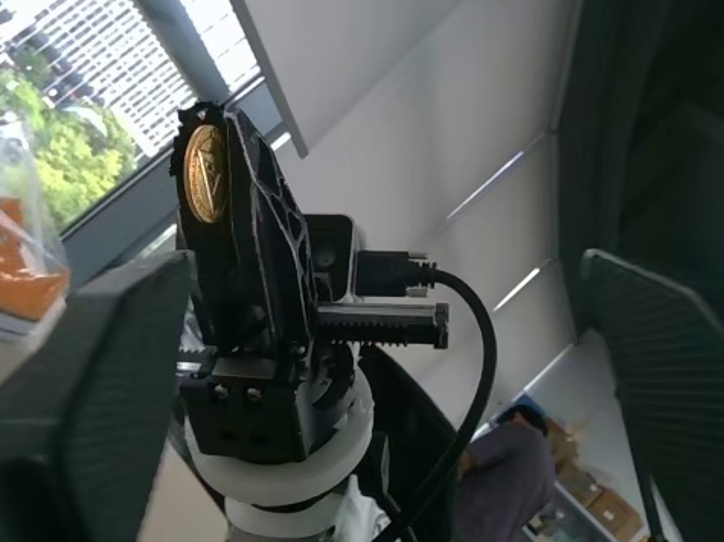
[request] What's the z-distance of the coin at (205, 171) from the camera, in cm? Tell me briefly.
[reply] The z-distance from the camera to the coin at (205, 171) is 15 cm.
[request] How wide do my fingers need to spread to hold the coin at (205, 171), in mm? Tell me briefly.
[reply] To grasp the coin at (205, 171), the gripper must open about 11 mm.
